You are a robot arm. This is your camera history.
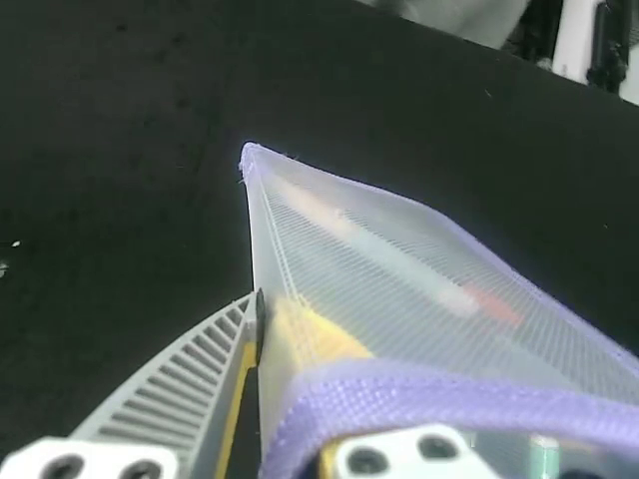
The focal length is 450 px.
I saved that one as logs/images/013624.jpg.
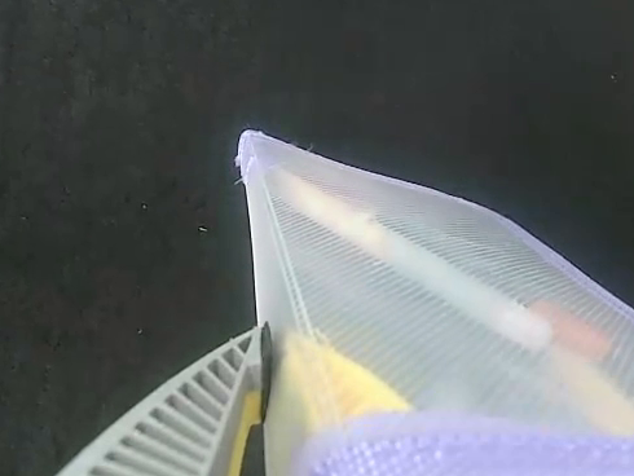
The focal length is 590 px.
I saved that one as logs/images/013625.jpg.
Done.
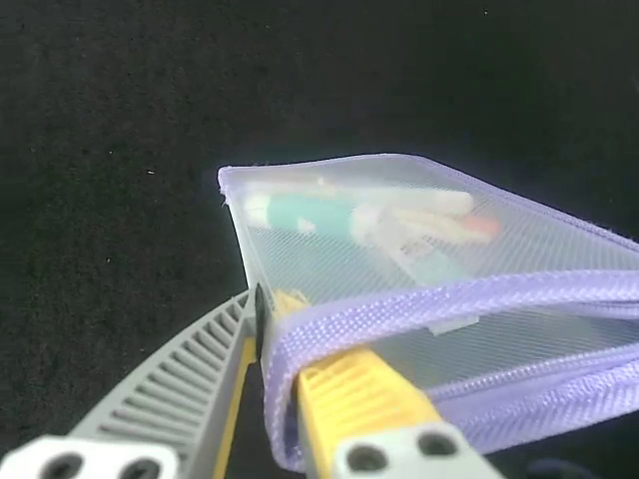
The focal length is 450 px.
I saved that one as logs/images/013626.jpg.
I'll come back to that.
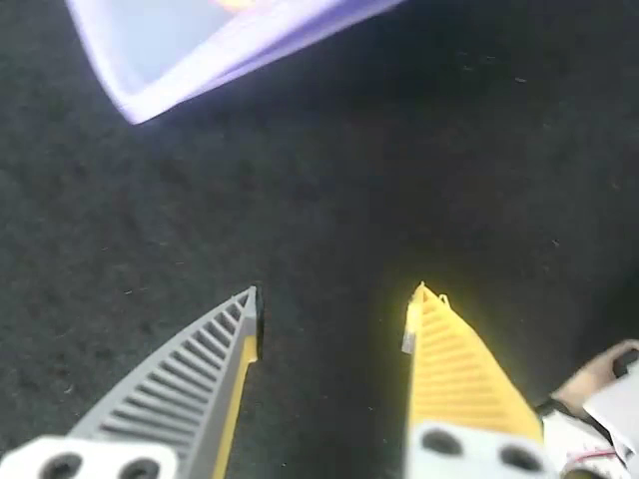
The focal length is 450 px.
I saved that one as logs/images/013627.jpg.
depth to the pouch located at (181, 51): 8.7 inches
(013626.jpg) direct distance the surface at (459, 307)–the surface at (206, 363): 2.4 inches
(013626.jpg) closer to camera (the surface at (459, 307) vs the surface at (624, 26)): the surface at (459, 307)
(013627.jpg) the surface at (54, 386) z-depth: 9.9 inches
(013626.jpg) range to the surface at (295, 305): 4.6 inches
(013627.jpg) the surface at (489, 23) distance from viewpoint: 8.7 inches
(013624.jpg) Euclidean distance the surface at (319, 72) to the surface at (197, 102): 3.8 inches
